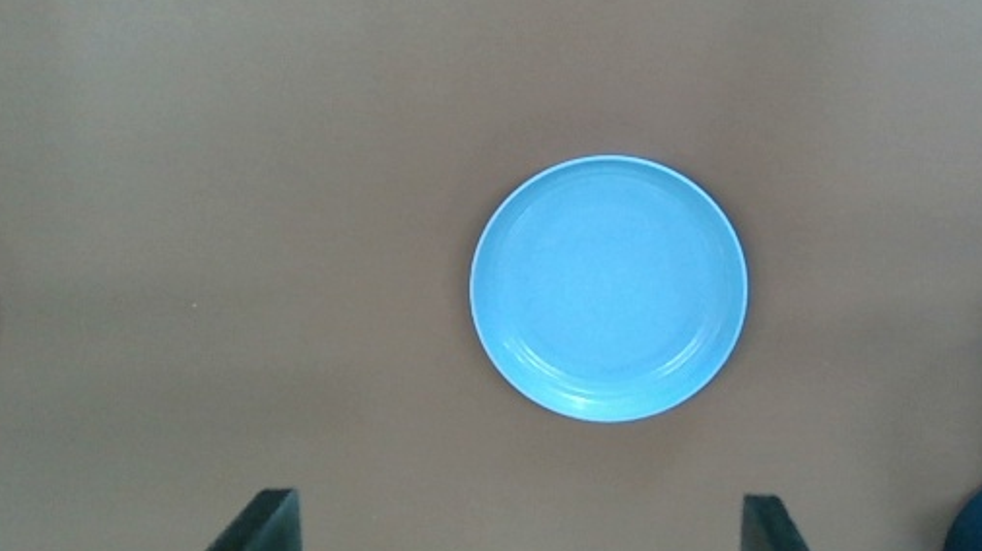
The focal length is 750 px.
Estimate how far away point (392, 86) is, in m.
0.53
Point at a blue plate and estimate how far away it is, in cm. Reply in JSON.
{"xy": [608, 293], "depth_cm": 55.9}
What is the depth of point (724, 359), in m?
0.56
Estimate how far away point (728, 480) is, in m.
0.59
